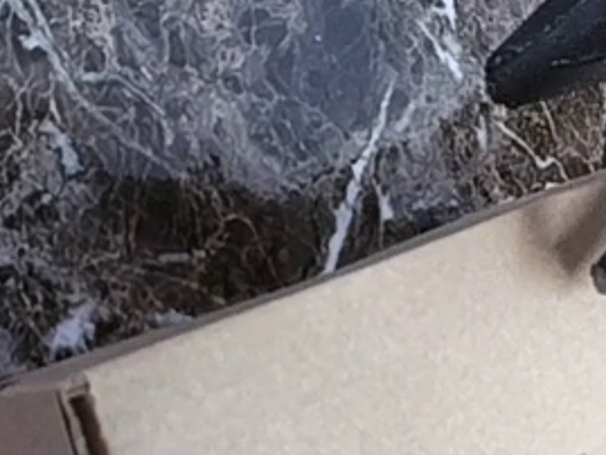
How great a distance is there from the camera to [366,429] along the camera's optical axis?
106 mm

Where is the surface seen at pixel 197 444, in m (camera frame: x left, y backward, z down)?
(0.012, -0.090, 0.026)

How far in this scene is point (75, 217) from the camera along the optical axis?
189 mm

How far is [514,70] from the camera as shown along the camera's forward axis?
5.94 inches

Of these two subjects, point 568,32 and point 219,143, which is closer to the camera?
point 568,32

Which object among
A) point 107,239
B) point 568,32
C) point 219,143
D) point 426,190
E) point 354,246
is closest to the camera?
point 568,32

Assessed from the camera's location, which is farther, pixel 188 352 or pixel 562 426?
pixel 562 426

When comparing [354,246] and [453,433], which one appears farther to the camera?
[354,246]

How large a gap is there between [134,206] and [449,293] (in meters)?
0.104

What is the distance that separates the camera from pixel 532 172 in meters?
0.310

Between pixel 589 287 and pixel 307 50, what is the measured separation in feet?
0.448

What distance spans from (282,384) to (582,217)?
8.2 centimetres

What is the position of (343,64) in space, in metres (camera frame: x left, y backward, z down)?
(-0.014, -0.259, -0.055)

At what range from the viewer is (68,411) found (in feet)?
0.275

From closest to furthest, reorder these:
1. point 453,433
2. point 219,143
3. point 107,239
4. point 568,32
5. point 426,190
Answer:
point 453,433 < point 568,32 < point 107,239 < point 219,143 < point 426,190

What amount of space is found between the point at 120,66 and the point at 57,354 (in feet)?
0.268

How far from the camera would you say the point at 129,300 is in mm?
192

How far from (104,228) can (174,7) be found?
0.242 feet

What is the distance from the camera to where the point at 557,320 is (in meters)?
0.138

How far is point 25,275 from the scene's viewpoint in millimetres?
177

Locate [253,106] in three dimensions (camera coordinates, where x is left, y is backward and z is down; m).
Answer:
(0.015, -0.231, -0.036)

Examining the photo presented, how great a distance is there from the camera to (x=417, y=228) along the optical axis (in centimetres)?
26.1
